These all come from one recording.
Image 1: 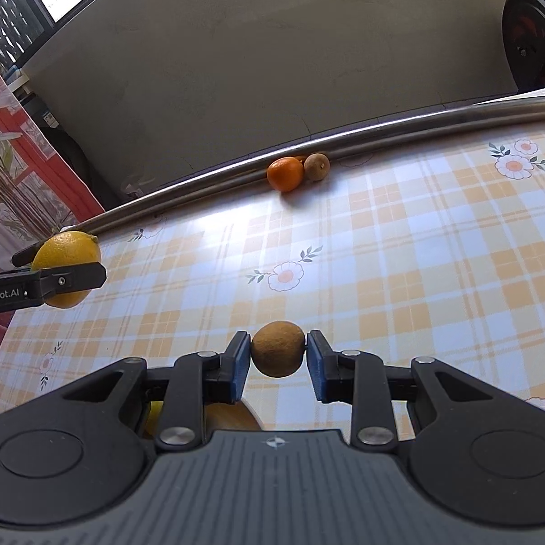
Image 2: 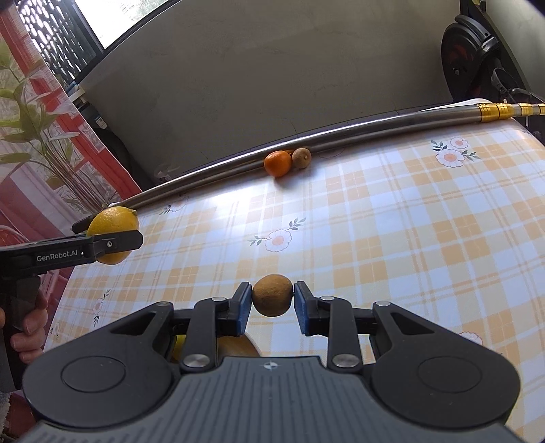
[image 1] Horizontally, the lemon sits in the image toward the left.
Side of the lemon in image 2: left.
